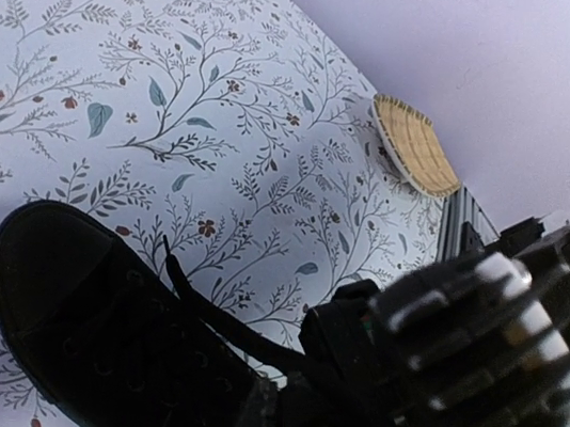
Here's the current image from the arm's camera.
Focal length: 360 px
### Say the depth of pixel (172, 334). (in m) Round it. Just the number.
0.16

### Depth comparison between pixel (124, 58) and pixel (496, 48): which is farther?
pixel (496, 48)

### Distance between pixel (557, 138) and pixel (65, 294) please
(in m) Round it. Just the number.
0.74

